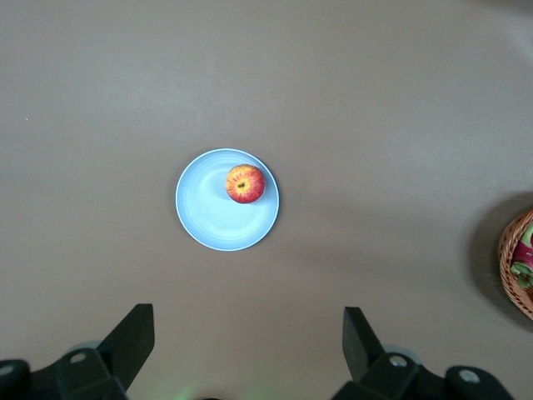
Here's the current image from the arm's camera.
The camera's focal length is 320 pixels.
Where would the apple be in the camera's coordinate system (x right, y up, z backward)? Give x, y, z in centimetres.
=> -4.3, 4.3, -58.1
